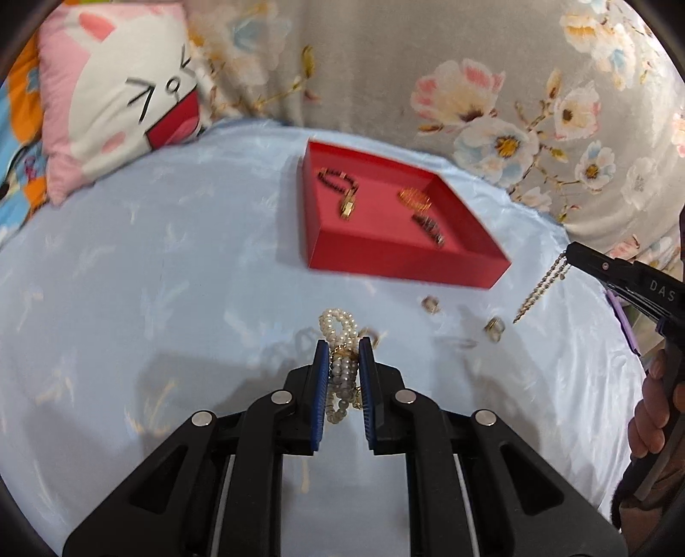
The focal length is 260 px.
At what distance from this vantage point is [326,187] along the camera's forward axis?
362mm

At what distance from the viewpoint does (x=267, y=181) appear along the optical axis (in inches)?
13.06

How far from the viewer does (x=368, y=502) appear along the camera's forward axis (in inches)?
4.47

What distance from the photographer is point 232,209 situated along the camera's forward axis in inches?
10.52

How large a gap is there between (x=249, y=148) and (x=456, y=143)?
44.2 centimetres

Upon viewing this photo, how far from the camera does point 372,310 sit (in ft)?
0.740

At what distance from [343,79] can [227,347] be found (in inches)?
19.86

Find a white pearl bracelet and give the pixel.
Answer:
(341,343)

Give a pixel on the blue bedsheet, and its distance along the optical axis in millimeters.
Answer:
(171, 279), 181 millimeters

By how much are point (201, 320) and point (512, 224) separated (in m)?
0.590

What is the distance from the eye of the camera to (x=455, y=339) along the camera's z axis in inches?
9.03

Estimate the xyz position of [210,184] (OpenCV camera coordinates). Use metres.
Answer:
(-0.168, -0.119, 0.290)

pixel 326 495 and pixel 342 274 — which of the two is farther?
pixel 342 274

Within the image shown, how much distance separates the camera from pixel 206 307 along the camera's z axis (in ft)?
0.574

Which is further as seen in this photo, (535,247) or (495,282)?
(535,247)

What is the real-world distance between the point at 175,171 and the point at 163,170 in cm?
2.1

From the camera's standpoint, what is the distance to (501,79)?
1.138ft

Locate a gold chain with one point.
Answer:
[540, 286]

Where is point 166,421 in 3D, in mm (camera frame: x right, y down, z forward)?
(-103, 84, 111)

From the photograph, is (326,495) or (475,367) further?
(475,367)
